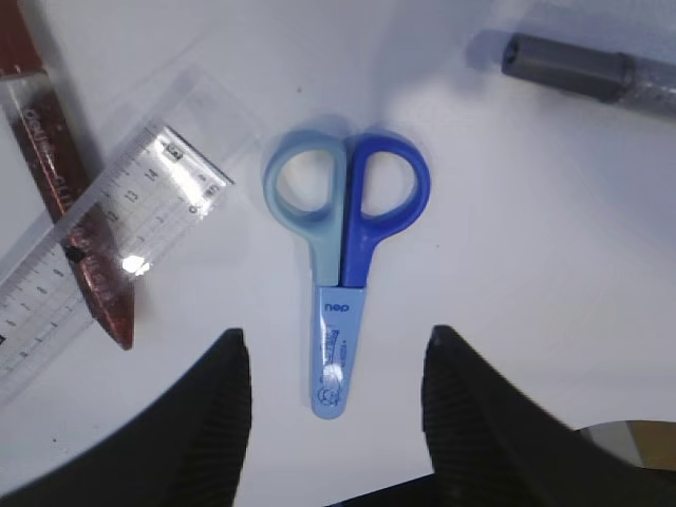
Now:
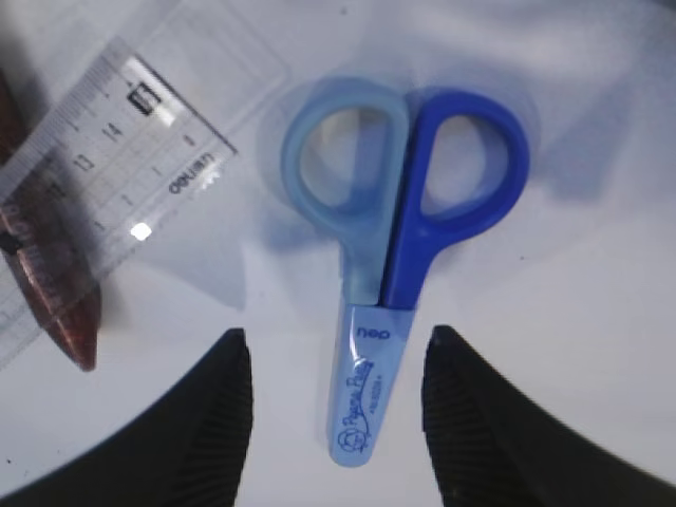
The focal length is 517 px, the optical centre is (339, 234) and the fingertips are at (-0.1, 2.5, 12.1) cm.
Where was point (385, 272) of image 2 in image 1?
[341, 261]
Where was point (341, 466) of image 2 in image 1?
[321, 418]
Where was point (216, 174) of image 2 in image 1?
[220, 199]
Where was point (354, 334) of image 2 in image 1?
[322, 309]
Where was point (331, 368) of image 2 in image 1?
[308, 338]
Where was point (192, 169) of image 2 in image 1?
[204, 196]
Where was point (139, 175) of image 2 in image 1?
[169, 202]
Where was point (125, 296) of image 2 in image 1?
[153, 293]
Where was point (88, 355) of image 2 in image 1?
[127, 337]
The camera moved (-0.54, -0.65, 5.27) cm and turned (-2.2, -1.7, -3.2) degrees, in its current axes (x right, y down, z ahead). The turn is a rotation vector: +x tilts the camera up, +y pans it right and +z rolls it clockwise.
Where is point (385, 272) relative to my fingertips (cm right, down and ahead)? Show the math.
In image 1: (341, 261)
Lens distortion: small
With the camera's turn undone = (341, 261) rotated by (2.2, 1.7, 3.2) degrees = (355, 242)
Shift in x = 355 - 385 = -30 px
Pixels from centre = 355 - 339 = 16 px
Depth = (focal length * move right - pixels from centre * move ahead) / shift = (517 * (-0.54) - 16 * 5.27) / (-30) = (-279.18 - 84.32) / (-30) = -363.5 / (-30) = 12.1 cm
Right of the camera = (x - centre x) * depth / focal length = (385 - 339) * 12.1 / 517 = 1.1 cm
Down from the camera = (y - centre y) * depth / focal length = (272 - 234) * 12.1 / 517 = 0.9 cm
Offset = (right, down, depth) - fingertips = (1.1, 0.9, 12.1) - (-0.1, 2.5, 12.1) = (1.2, -1.6, 0.0) cm
Would the fingertips close on that exact spot? maybe
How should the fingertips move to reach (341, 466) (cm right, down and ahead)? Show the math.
In image 1: (321, 418)
Lens distortion: small
With the camera's turn undone = (321, 418) rotated by (2.2, 1.7, 3.2) degrees = (327, 395)
Shift in y = 395 - 466 = -71 px
Pixels from centre = 395 - 234 = 161 px
Depth = (focal length * move down - pixels from centre * move ahead) / shift = (517 * (-0.65) - 161 * 5.27) / (-71) = (-336.05 - 848.47) / (-71) = -1184.52 / (-71) = 16.7 cm
Right of the camera = (x - centre x) * depth / focal length = (341 - 339) * 16.7 / 517 = 0.1 cm
Down from the camera = (y - centre y) * depth / focal length = (466 - 234) * 16.7 / 517 = 7.5 cm
Offset = (right, down, depth) - fingertips = (0.1, 7.5, 16.7) - (-0.1, 2.5, 12.1) = (0.2, 5.0, 4.6) cm
Would the fingertips close on that exact spot? no
